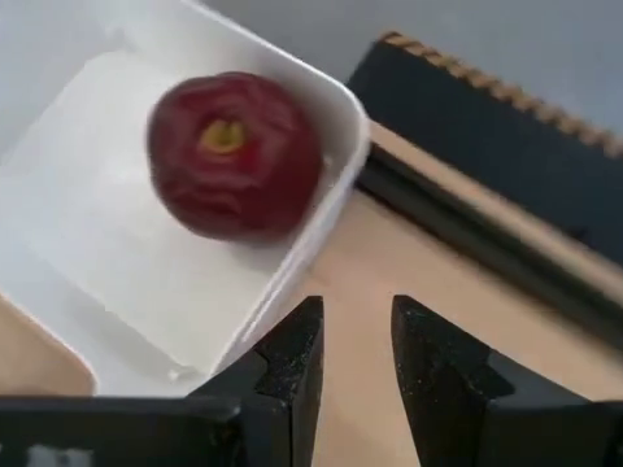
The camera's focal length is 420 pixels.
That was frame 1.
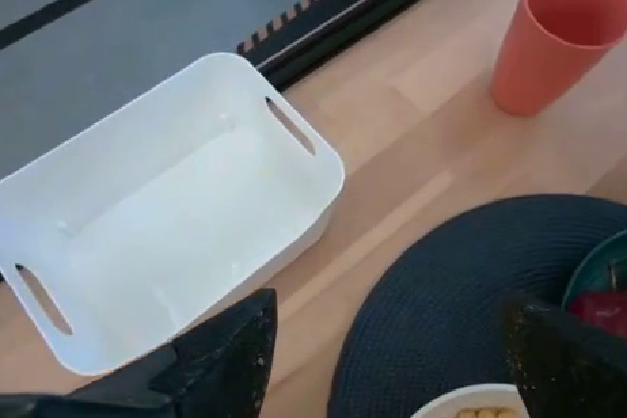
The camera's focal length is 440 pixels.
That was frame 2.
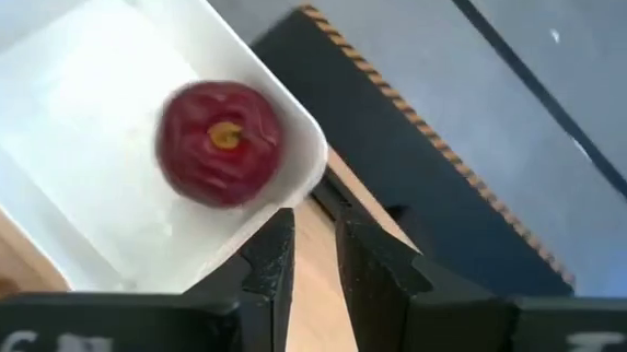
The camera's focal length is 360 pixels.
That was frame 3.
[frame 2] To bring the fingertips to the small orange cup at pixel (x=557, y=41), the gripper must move 134 millimeters right, 74 millimeters up and 229 millimeters forward.
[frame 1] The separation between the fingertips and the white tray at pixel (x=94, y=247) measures 179 millimeters.
